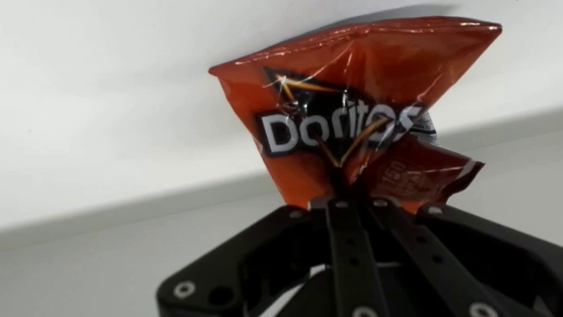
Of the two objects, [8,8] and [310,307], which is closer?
[310,307]

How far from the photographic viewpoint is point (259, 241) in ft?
0.34

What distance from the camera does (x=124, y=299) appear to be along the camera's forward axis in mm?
378

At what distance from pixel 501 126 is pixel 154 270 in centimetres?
41.6

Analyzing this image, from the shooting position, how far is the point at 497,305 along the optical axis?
0.07 metres

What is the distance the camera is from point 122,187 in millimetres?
317

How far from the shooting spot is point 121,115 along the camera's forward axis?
0.728 ft

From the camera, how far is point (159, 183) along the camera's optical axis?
325 millimetres

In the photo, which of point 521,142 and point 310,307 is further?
point 521,142

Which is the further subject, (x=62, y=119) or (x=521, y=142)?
(x=521, y=142)

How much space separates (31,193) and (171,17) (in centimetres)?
23.7

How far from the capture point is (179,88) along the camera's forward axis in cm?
20.8

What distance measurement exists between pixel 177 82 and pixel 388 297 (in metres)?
0.17

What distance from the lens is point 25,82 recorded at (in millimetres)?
183

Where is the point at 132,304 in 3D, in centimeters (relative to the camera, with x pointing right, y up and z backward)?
(-16.8, -16.5, -37.5)

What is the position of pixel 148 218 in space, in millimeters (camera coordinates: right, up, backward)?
(-159, -72, -399)

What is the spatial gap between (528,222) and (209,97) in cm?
37.4

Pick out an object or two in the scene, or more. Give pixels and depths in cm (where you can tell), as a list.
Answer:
- white floor [102, 116]: 21.9 cm
- red packet [346, 113]
